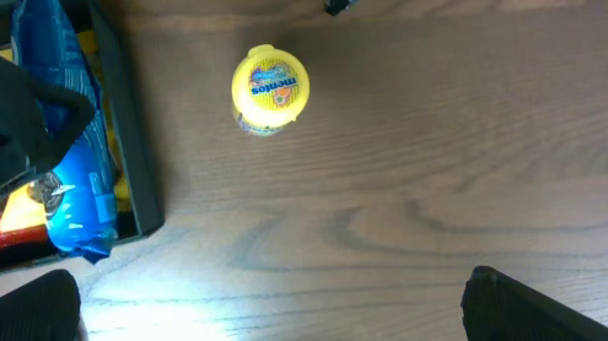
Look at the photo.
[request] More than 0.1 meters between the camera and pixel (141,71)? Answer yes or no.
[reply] yes
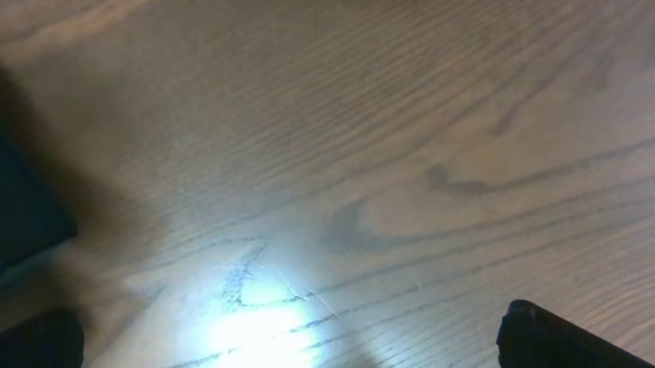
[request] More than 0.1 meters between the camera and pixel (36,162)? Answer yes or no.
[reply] yes
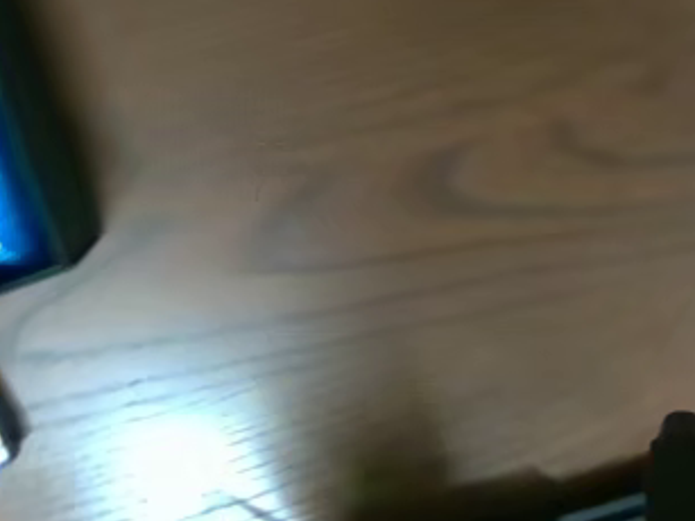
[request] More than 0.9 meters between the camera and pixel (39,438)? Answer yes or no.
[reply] no
